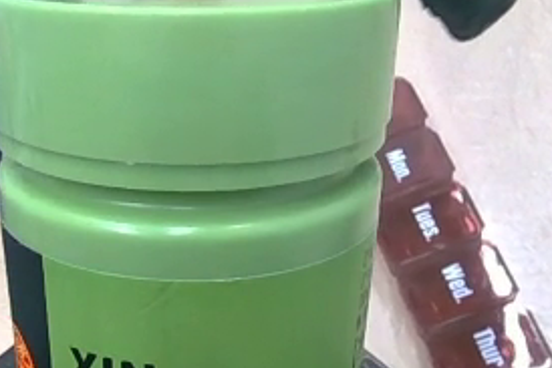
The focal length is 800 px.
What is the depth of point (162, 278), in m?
0.084
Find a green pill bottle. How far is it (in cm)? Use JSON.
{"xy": [190, 111], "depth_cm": 7.6}
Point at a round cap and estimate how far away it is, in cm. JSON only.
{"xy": [172, 75], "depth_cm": 7.5}
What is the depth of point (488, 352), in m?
0.283
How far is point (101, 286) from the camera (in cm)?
8.6
